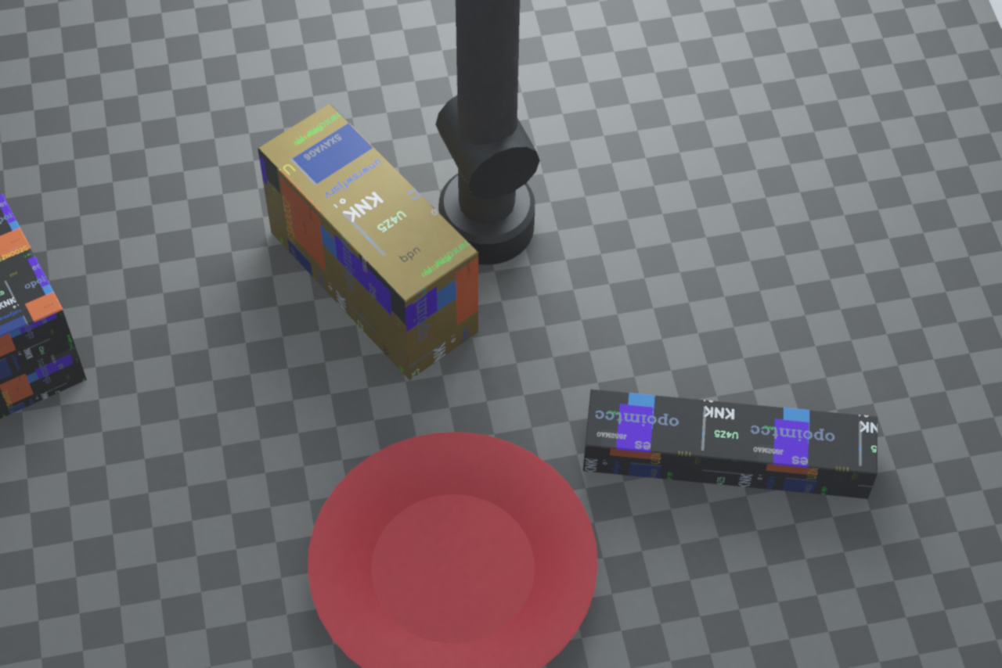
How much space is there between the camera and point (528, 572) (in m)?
1.276

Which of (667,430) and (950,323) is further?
(950,323)

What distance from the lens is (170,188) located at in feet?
4.737

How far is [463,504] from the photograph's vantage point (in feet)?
4.271

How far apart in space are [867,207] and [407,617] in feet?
1.563

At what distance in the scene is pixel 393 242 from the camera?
4.244 feet

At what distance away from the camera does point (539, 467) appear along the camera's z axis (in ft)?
4.276

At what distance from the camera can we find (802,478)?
1295 mm

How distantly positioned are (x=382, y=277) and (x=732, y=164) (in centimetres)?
32.7

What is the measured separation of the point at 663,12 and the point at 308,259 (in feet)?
1.224

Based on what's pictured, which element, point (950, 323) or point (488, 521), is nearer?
point (488, 521)

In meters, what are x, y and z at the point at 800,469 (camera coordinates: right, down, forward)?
(0.201, 0.091, 1.285)

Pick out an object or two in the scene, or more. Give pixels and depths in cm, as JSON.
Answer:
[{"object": "plate", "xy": [452, 557], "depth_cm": 128.1}]

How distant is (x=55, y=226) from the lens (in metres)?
1.424

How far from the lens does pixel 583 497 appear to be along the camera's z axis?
51.59 inches

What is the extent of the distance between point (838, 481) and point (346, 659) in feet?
1.150

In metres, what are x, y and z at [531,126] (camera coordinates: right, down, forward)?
(0.024, -0.161, 1.478)

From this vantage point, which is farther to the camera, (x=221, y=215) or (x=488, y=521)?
(x=221, y=215)
